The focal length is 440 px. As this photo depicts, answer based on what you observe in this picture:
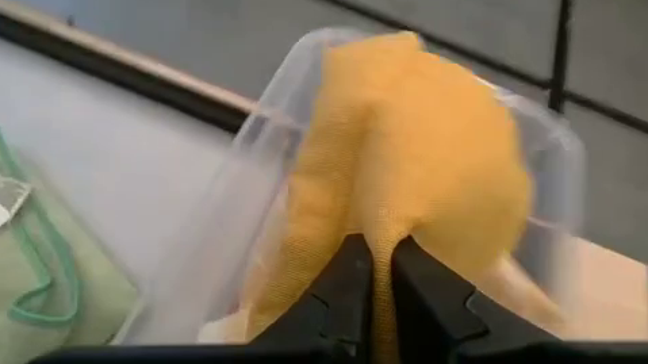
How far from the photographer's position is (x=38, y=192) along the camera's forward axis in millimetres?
346

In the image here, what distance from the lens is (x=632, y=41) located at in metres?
2.336

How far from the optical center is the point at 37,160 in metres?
0.370

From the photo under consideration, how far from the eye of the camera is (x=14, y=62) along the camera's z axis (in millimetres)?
415

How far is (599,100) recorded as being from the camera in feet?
6.651

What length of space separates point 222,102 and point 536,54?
6.910ft

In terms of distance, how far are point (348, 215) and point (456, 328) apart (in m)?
0.061

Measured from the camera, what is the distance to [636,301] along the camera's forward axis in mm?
404

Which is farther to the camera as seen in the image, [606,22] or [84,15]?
[606,22]

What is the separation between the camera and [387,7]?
6.807 feet

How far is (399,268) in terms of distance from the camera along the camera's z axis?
3.39 inches

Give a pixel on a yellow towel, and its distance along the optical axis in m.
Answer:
(406,149), 0.120 m

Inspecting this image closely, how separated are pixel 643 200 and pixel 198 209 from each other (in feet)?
6.514

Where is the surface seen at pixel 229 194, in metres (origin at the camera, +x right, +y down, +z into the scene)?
(-0.082, 0.011, 0.386)

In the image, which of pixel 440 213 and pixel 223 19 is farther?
pixel 223 19

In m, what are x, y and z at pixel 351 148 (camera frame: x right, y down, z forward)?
(0.008, -0.010, 0.128)

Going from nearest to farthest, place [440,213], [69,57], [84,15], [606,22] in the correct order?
[440,213] < [69,57] < [84,15] < [606,22]

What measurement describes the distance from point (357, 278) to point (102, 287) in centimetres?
30.7
